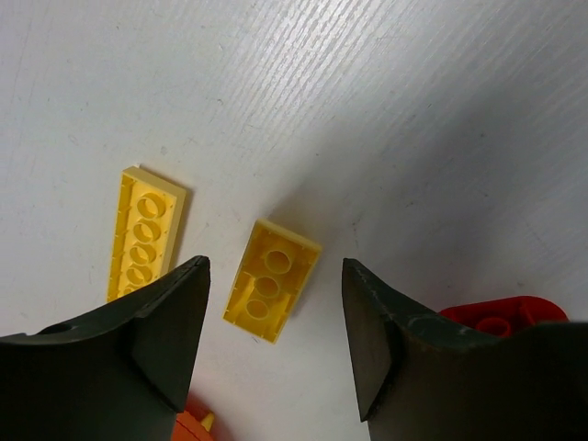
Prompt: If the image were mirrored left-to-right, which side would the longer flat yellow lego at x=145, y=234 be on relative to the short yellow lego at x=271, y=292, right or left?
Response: right

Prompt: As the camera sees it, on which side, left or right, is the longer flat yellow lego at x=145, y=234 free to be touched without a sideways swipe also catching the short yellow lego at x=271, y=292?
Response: left

